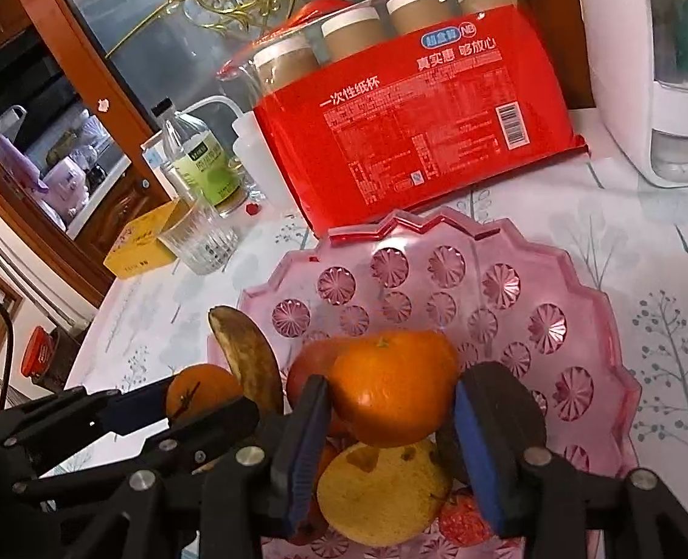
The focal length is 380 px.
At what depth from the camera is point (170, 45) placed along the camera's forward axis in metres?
0.450

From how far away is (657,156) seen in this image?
0.224 m

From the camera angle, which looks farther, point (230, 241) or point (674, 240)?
point (230, 241)

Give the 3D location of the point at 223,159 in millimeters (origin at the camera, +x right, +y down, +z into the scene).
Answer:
(-177, -172, 498)

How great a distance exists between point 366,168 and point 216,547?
1.012 feet

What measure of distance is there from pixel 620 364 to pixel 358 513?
0.147 m

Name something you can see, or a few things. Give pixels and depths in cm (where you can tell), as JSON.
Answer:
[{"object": "yellow pear", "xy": [382, 496], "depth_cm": 15.6}, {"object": "pink glass fruit plate", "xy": [424, 258]}]

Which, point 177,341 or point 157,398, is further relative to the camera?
point 177,341

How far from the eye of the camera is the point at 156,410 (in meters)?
0.156

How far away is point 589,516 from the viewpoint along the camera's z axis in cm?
5.6

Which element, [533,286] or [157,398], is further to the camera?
[533,286]

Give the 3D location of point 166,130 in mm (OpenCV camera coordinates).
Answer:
(-253, -206, 448)

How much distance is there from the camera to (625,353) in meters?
0.191

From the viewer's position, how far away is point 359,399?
10.8 centimetres

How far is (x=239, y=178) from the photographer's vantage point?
0.505m

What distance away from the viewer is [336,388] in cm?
11.6

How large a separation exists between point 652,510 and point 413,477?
12.7 centimetres

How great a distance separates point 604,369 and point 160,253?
560 millimetres
